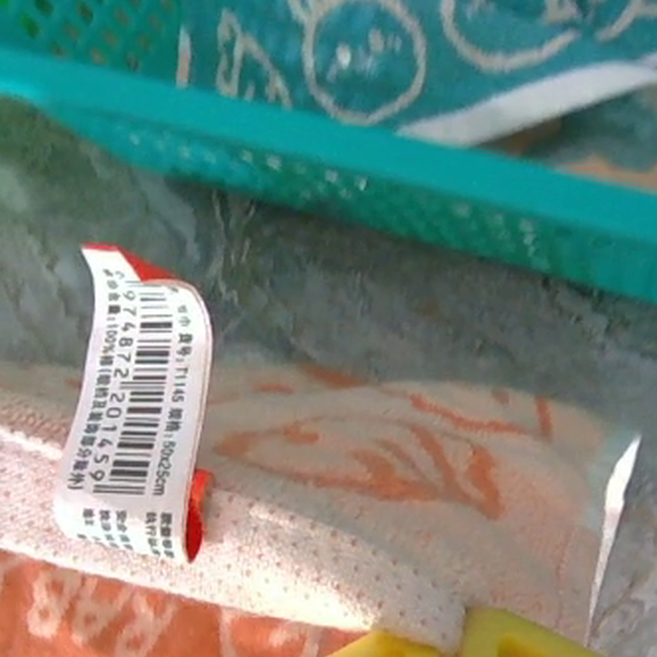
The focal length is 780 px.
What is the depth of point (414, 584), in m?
0.083
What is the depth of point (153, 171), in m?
0.325
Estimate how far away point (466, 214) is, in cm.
23.8
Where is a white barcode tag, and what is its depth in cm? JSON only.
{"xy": [127, 477], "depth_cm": 8.4}
